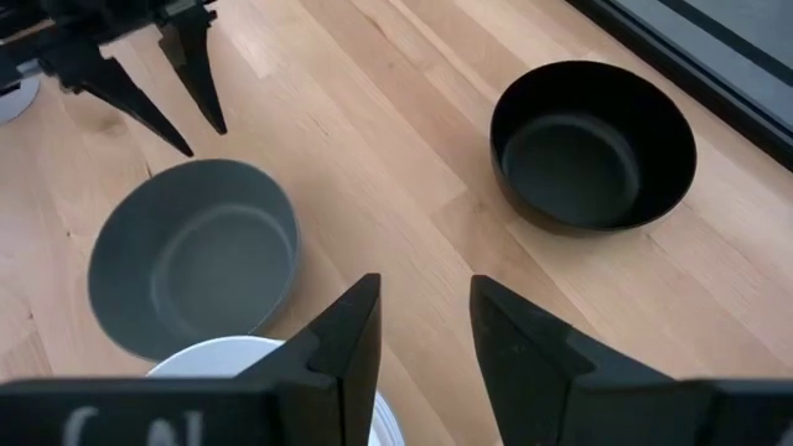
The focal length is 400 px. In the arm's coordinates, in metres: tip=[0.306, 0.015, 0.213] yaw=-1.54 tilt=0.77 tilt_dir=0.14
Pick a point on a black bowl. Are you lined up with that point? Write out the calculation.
Black bowl: pixel (592, 146)
Spot straight below the gripper: (440, 361)
Offset right in the picture ~ 0.153 m
Offset up in the picture ~ 0.193 m
Picture right, in the arm's axes = (cos(yaw), sin(yaw)) = (cos(-1.54), sin(-1.54)) = (0.031, -1.000)
Picture up, in the arm's axes = (-sin(yaw), cos(yaw)) = (1.000, 0.031)
Move = offset right * picture right + offset up * picture up = 0.153 * (0.031, -1.000) + 0.193 * (1.000, 0.031) = (0.198, -0.147) m
New position = tip + move = (0.306, 0.015) + (0.198, -0.147) = (0.504, -0.132) m
Distance to move = sqrt(0.198**2 + (-0.147)**2) = 0.247 m
Lined up (within 0.02 m)? 0.247 >= 0.02, so no
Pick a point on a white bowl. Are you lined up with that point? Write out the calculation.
White bowl: pixel (221, 357)
Spot straight below the gripper: (440, 361)
Offset right in the picture ~ -0.116 m
Offset up in the picture ~ -0.007 m
Picture right, in the arm's axes = (cos(yaw), sin(yaw)) = (cos(-1.54), sin(-1.54)) = (0.031, -1.000)
Picture up, in the arm's axes = (-sin(yaw), cos(yaw)) = (1.000, 0.031)
Move = offset right * picture right + offset up * picture up = -0.116 * (0.031, -1.000) + (-0.007) * (1.000, 0.031) = (-0.011, 0.116) m
New position = tip + move = (0.306, 0.015) + (-0.011, 0.116) = (0.295, 0.131) m
Distance to move = sqrt((-0.011)**2 + 0.116**2) = 0.117 m
Lined up (within 0.02 m)? 0.117 >= 0.02, so no
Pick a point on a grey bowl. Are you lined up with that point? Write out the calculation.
Grey bowl: pixel (193, 266)
Spot straight below the gripper: (440, 361)
Offset right in the picture ~ -0.217 m
Offset up in the picture ~ 0.081 m
Picture right, in the arm's axes = (cos(yaw), sin(yaw)) = (cos(-1.54), sin(-1.54)) = (0.031, -1.000)
Picture up, in the arm's axes = (-sin(yaw), cos(yaw)) = (1.000, 0.031)
Move = offset right * picture right + offset up * picture up = -0.217 * (0.031, -1.000) + 0.081 * (1.000, 0.031) = (0.074, 0.220) m
New position = tip + move = (0.306, 0.015) + (0.074, 0.220) = (0.380, 0.235) m
Distance to move = sqrt(0.074**2 + 0.220**2) = 0.232 m
Lined up (within 0.02 m)? 0.232 >= 0.02, so no
